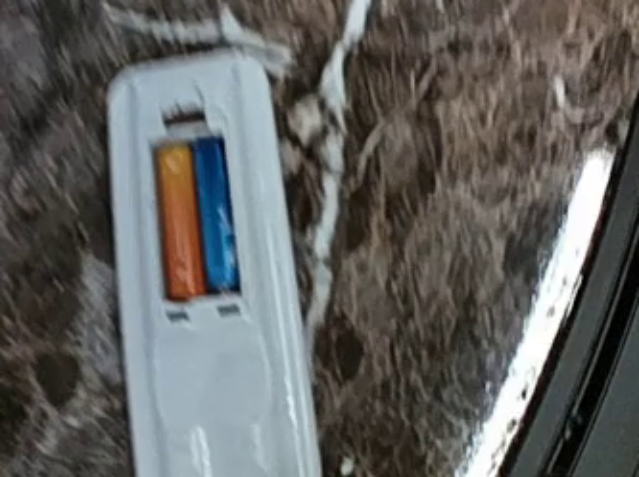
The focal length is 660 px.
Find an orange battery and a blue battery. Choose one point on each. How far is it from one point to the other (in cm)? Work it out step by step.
Orange battery: at (177, 173), depth ≈ 18.1 cm
Blue battery: at (212, 146), depth ≈ 18.2 cm
Difference across the image ≈ 1.2 cm
Depth difference = 18.2 − 18.1 = 0.1 cm
Straight-line distance = √(difference across the image² + depth difference²) = √(1.2² + 0.1²) = 1.2 cm
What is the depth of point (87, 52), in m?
0.219
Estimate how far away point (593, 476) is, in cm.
15.9
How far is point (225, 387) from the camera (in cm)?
16.1
